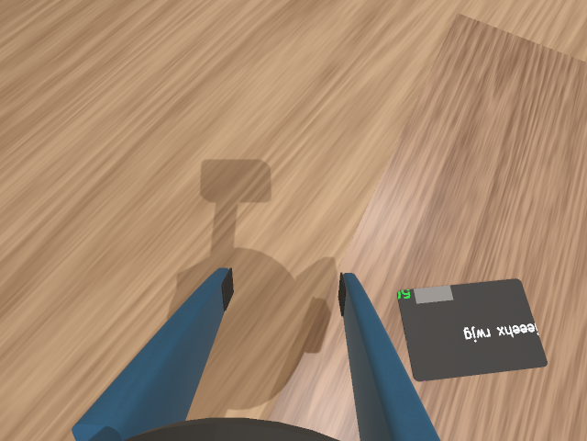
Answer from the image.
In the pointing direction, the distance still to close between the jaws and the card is 1.0 cm.
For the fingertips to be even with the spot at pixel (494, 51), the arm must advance 15.6 cm.
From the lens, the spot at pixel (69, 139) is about 20.7 cm away.
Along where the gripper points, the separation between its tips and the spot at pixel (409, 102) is 11.6 cm.
